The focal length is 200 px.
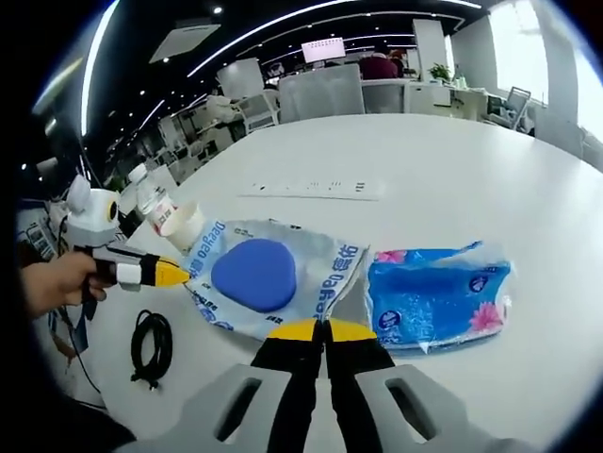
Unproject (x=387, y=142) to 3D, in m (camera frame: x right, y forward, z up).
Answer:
(0.181, 0.453, 0.224)

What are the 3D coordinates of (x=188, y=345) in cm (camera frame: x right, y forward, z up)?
(-15.8, 17.9, -14.2)

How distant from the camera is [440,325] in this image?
0.128m

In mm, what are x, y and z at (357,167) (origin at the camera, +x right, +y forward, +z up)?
(82, 380, 126)

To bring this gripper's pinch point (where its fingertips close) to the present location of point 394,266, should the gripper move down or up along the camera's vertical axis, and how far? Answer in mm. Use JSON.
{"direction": "up", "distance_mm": 27}

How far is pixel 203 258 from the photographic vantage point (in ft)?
0.749

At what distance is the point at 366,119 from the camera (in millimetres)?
662

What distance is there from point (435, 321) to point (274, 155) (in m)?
0.563

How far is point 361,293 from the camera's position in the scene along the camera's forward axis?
18.9 centimetres

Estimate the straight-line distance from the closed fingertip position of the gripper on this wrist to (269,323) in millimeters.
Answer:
67

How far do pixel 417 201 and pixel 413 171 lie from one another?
0.095 metres

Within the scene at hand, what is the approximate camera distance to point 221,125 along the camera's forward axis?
2.902 m

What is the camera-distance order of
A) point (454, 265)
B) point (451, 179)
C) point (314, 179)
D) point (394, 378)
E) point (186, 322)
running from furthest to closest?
point (314, 179) > point (451, 179) > point (186, 322) > point (454, 265) > point (394, 378)

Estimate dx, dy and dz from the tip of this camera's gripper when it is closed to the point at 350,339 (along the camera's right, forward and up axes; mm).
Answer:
(5, -43, 3)

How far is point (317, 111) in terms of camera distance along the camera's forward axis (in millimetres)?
881

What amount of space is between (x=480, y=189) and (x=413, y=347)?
293mm

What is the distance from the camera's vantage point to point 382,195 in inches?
11.74

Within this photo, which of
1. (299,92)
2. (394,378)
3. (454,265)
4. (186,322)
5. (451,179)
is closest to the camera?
(394,378)

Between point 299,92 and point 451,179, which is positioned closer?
point 451,179

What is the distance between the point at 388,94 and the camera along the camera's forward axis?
34.72 inches

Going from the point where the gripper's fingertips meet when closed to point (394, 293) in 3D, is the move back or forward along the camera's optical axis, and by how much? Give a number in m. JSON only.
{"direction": "forward", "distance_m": 0.021}

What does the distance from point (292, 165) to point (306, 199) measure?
16.6cm

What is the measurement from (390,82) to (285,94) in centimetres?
58.6

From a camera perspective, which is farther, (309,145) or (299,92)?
(299,92)

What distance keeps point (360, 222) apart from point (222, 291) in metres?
0.193

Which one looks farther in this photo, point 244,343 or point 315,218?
point 315,218

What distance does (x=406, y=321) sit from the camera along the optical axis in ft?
0.451
